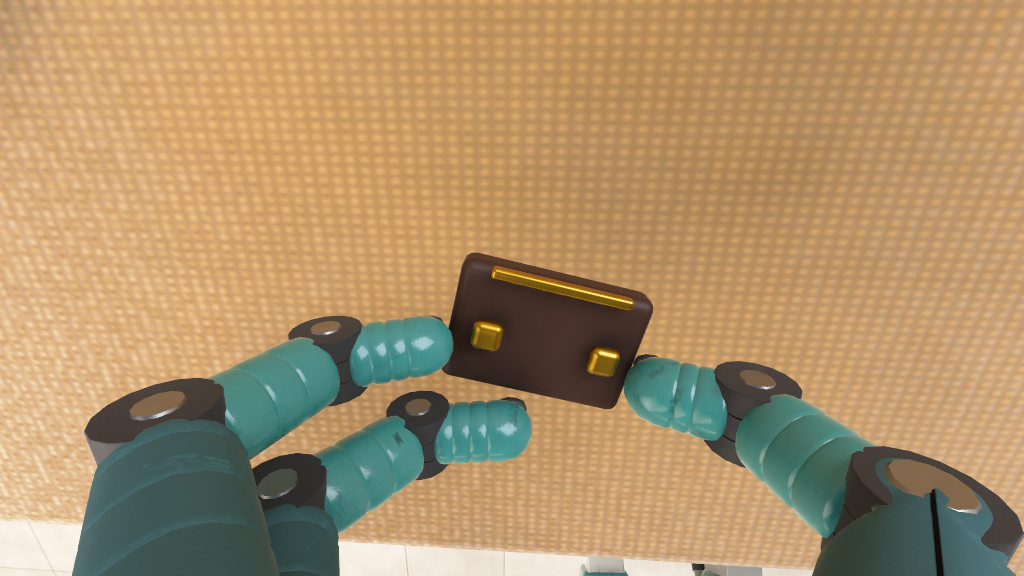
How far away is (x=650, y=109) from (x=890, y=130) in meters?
0.084

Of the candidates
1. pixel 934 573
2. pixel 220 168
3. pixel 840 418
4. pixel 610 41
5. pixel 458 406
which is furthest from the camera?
pixel 840 418

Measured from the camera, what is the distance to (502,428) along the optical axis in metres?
0.103

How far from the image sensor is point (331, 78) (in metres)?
0.149

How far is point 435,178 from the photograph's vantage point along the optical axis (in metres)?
0.159

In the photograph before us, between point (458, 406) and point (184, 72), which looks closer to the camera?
point (458, 406)

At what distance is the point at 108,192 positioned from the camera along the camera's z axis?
0.168m

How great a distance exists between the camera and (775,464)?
82mm

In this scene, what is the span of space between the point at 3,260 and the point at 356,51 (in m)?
0.188

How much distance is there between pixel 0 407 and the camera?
0.688 ft

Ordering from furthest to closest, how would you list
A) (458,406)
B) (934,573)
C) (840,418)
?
(840,418) → (458,406) → (934,573)

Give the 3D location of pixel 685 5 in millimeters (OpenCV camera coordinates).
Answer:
(57, -94, 136)

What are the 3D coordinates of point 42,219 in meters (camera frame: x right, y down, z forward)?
(-0.199, -0.029, 0.174)

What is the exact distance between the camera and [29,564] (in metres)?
1.445

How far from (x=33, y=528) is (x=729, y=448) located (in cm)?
224.1

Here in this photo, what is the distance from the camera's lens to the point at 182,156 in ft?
0.530

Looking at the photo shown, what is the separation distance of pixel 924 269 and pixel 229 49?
0.275m

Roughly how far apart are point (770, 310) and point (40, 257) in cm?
31.5

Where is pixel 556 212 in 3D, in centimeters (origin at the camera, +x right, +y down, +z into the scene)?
(1.7, -3.0, 16.1)

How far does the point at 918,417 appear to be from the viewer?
7.17 inches

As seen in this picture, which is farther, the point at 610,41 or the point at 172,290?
the point at 172,290

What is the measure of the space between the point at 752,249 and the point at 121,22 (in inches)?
9.77
